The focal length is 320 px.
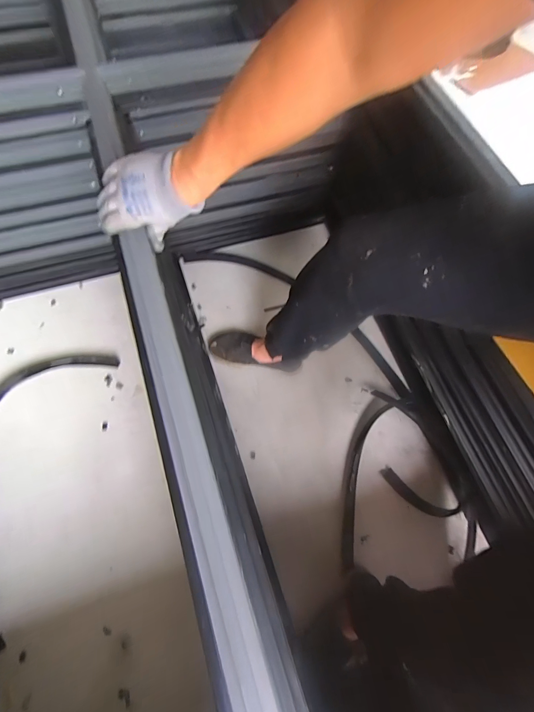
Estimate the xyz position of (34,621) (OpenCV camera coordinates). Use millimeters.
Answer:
(-480, 550, 608)

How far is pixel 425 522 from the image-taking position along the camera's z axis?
73.5 cm

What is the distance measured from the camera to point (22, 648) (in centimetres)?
59.1

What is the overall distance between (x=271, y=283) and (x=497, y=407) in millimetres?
657

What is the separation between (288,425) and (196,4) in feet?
5.23

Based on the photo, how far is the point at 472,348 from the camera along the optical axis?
626 mm

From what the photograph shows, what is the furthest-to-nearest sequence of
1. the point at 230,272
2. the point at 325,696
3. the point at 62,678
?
the point at 230,272
the point at 62,678
the point at 325,696

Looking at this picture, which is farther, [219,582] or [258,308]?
[258,308]

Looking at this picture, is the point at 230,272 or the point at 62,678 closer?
the point at 62,678

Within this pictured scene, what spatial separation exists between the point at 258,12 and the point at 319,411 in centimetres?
164.2

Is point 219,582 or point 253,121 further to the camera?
point 219,582

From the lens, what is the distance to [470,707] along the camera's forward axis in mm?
235

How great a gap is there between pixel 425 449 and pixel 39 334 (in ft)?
3.61

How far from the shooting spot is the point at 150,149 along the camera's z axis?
28.54 inches

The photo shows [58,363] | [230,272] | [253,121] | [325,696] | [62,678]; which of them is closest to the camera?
[253,121]

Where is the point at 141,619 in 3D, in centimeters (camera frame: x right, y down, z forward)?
(-26.7, 56.1, 62.5)

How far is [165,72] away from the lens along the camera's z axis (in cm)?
66.3

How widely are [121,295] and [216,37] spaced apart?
1208 mm

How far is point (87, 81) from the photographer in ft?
2.04

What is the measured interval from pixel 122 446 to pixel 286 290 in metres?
0.63

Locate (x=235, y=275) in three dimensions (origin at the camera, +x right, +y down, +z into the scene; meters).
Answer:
(-0.095, -0.236, 0.997)

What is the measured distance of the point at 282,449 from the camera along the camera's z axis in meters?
0.85

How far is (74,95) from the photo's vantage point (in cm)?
63.0
